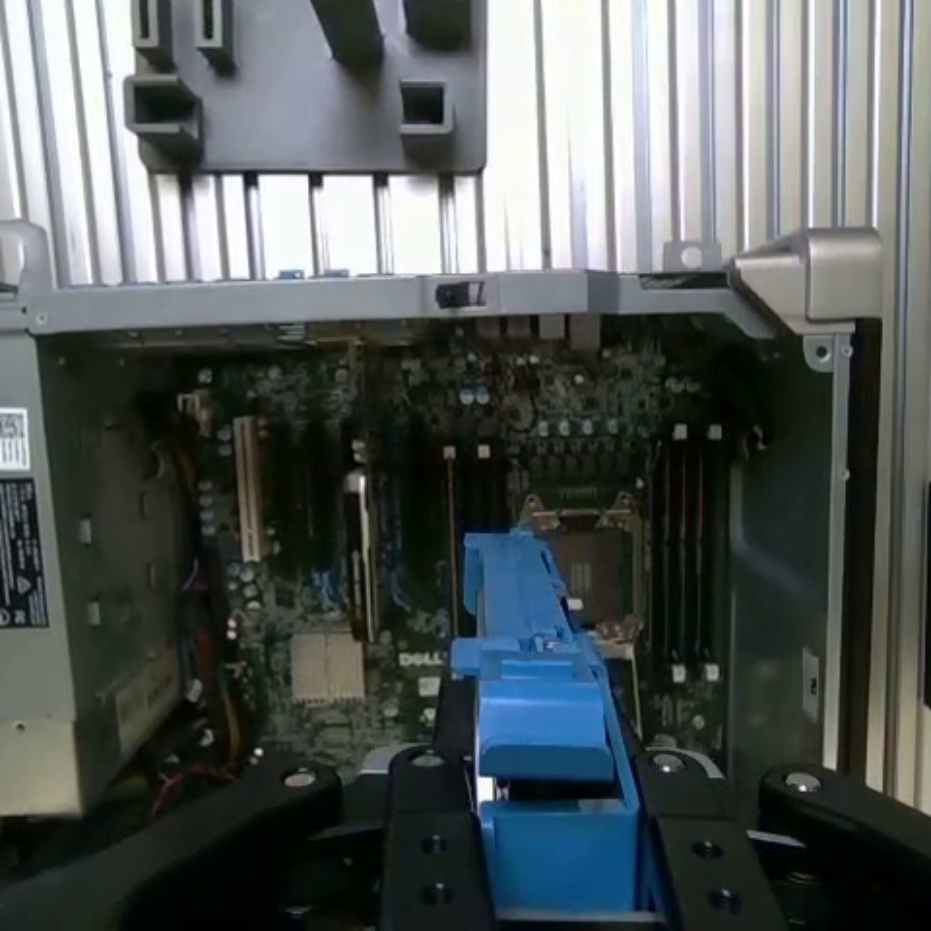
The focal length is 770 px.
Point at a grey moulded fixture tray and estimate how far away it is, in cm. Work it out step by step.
Position in the image: (272, 86)
Edges: (127, 86), (483, 86)
Span in pixels = 483 - 127 = 356 px
Actual span ≈ 19.7 cm
Depth = focal length * actual span / span in pixels = 770 * 19.7 / 356 = 42.6 cm
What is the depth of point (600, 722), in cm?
11.4
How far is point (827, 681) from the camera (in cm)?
34.6
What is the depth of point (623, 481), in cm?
46.9
